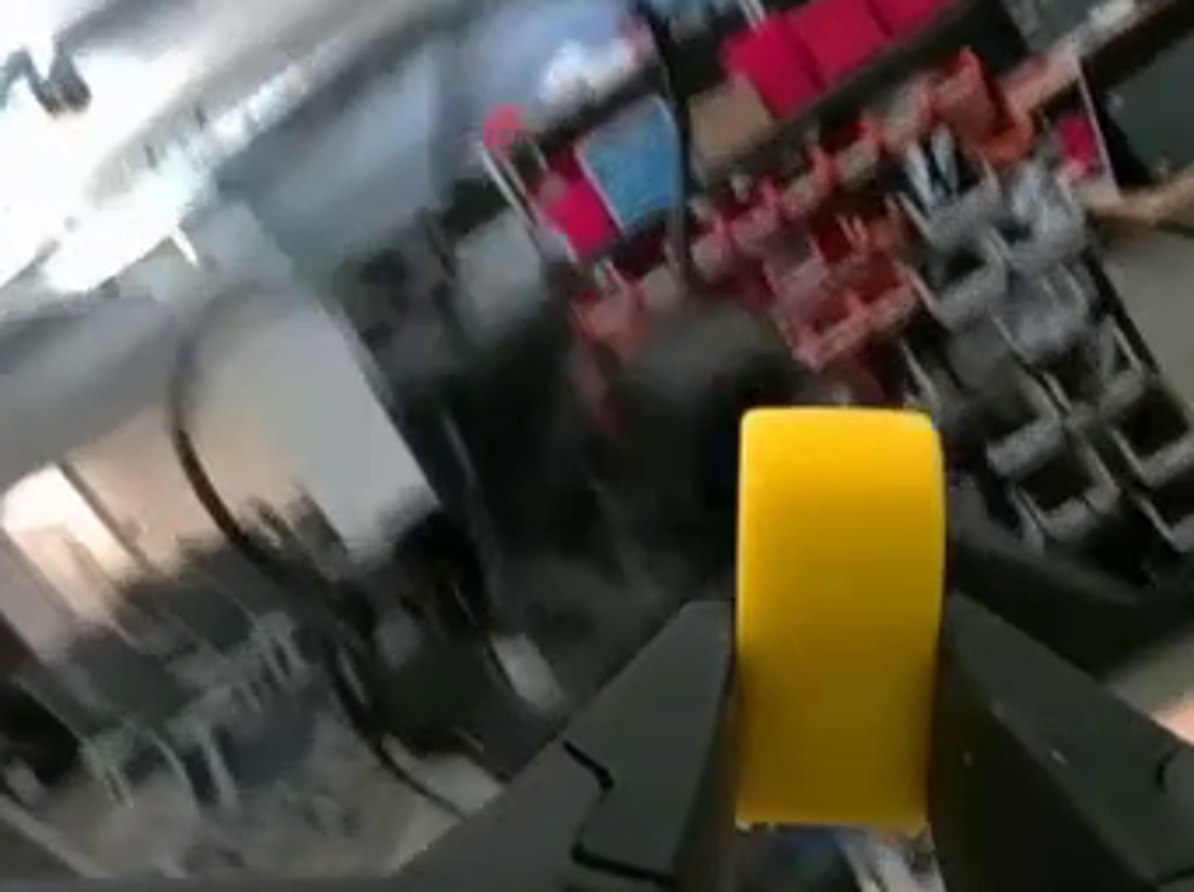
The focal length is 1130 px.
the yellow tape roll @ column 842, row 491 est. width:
1.7 centimeters.
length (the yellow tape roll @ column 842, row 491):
3.6 centimeters.
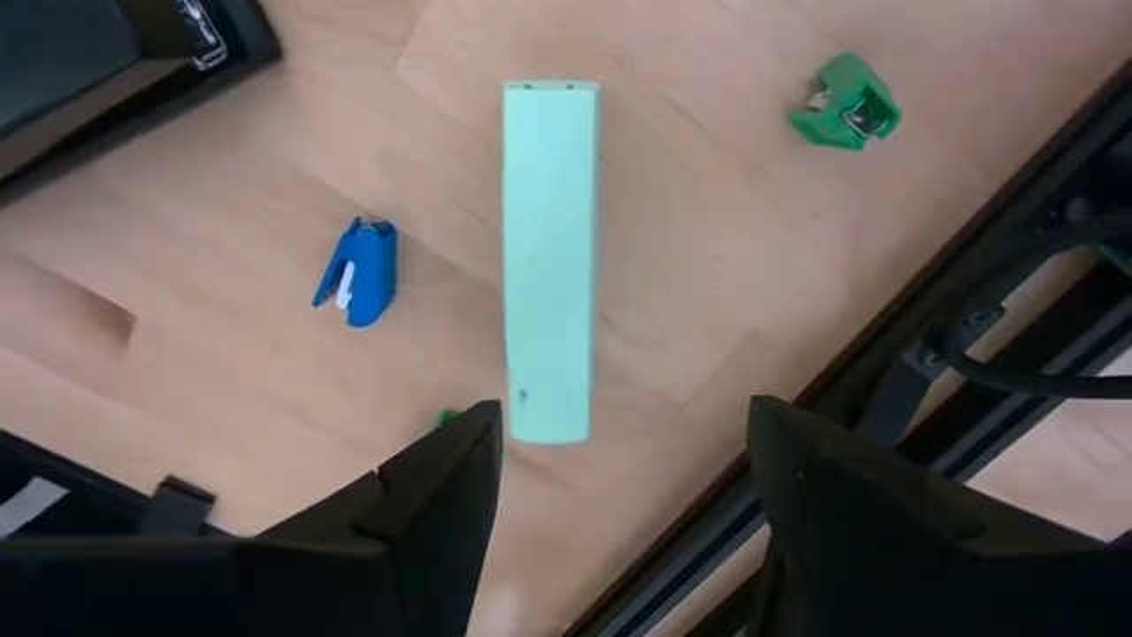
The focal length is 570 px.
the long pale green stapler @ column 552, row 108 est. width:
2.7 centimeters.
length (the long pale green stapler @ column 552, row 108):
11.2 centimeters.
